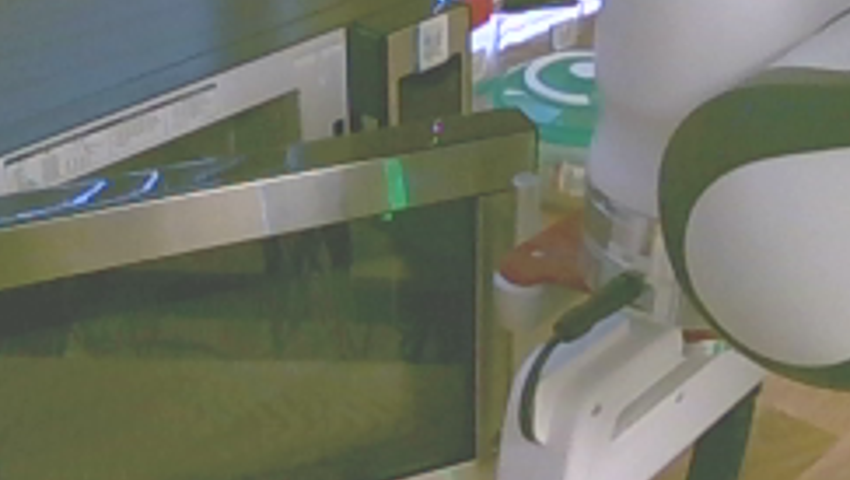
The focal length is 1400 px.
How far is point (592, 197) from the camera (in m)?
0.550
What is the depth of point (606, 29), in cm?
51.9
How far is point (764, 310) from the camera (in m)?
0.402
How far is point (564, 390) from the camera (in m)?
0.518
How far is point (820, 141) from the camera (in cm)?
38.5
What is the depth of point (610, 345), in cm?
53.4
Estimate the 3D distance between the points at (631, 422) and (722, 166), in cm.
17.7
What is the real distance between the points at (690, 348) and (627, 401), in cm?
3.6
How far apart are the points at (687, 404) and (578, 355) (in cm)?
7.8
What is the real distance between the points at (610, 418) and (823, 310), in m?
0.155
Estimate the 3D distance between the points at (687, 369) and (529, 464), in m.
0.084
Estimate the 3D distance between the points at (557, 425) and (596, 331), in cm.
3.9
